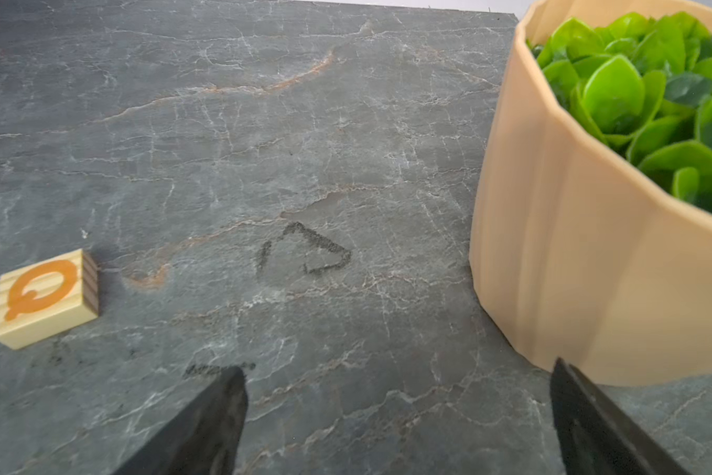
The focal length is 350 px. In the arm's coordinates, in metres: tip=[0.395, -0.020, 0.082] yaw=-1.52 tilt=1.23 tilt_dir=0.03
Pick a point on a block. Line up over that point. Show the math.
Block: pixel (46, 295)
Where the gripper would land: (385, 443)
Error right in the picture ≈ -0.150 m
Error up in the picture ≈ 0.043 m
Picture right, in the arm's axes = (cos(yaw), sin(yaw)) = (cos(-1.52), sin(-1.52)) = (0.051, -0.999)
Picture up, in the arm's axes = (-sin(yaw), cos(yaw)) = (0.999, 0.051)
Move = error right × picture right + error up × picture up = -0.150 × (0.051, -0.999) + 0.043 × (0.999, 0.051) = (0.035, 0.152) m
Goal = tip + move = (0.395, -0.020) + (0.035, 0.152) = (0.430, 0.132) m
Length of the move = √(0.035² + 0.152²) = 0.156 m
Lined up before moving (within 0.02 m)? 0.156 ≥ 0.02, so no
